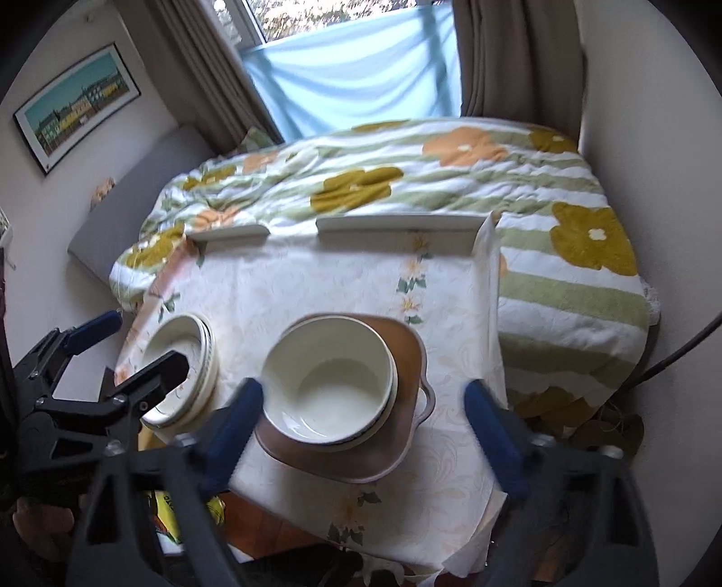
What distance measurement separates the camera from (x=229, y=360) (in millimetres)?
351

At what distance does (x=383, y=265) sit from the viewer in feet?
1.218

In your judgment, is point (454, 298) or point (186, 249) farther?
point (186, 249)

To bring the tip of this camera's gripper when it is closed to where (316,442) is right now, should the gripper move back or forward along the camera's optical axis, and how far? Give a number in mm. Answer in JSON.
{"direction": "forward", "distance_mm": 47}

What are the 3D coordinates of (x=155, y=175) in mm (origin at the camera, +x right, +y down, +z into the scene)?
(-1158, -739, 1089)

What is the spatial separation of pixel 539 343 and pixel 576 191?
52.8cm

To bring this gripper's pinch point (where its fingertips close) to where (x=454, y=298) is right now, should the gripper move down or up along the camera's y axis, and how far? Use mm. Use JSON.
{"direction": "up", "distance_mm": 48}

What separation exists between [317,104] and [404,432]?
1718mm

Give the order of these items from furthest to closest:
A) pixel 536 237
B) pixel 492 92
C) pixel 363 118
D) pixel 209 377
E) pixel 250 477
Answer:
pixel 363 118 → pixel 492 92 → pixel 536 237 → pixel 209 377 → pixel 250 477

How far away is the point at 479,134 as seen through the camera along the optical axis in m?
0.832

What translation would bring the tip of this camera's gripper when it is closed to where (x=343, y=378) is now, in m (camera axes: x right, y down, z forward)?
(-0.018, 0.027, 0.115)

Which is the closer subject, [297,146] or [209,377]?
[209,377]

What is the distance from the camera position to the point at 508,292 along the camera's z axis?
497mm

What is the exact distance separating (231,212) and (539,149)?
1.235m

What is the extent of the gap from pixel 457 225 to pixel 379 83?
4.362ft

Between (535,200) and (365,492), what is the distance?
30.47 inches

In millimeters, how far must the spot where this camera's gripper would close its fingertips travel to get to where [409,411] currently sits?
87

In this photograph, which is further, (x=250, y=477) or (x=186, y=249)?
(x=186, y=249)

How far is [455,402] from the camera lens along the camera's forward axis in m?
0.249

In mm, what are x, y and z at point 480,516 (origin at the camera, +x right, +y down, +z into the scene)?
(104, 183, 176)

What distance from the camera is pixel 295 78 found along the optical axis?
3.762 feet

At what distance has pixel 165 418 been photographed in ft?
0.858

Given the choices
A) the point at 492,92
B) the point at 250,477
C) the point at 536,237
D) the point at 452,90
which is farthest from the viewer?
the point at 452,90

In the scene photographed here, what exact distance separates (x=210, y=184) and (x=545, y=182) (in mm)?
1391

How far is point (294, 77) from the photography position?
3.745ft

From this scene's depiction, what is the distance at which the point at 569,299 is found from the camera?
1.462 ft

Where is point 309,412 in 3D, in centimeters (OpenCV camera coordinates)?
(-4.7, 9.4, 23.2)
